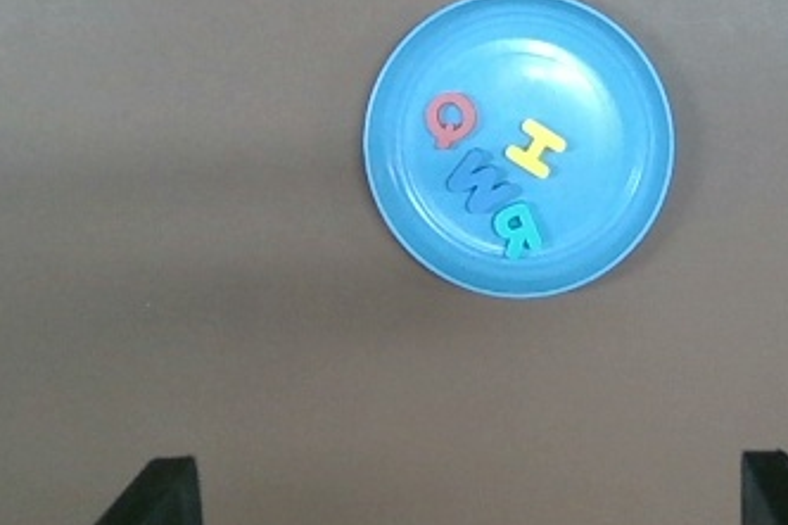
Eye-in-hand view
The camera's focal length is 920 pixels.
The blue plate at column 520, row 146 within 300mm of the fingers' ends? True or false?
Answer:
False.
